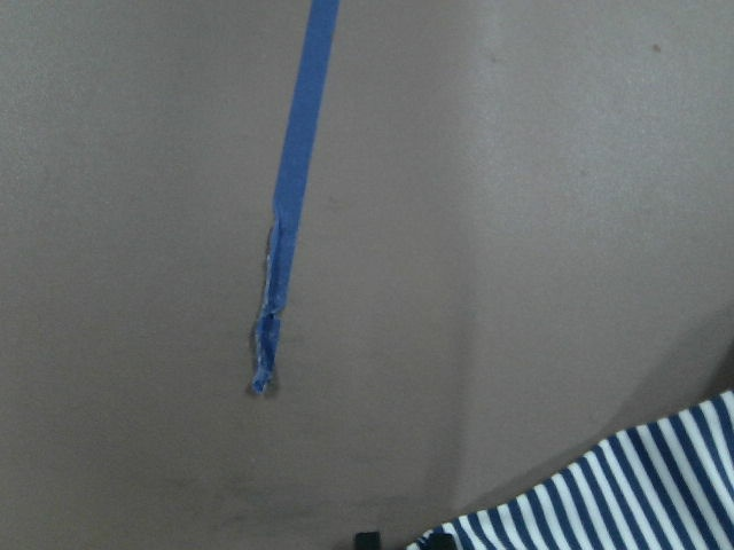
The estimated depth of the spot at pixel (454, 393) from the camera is 17.0 cm.
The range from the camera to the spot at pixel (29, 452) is 16.2 cm.
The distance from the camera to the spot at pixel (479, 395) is 17.0 cm.
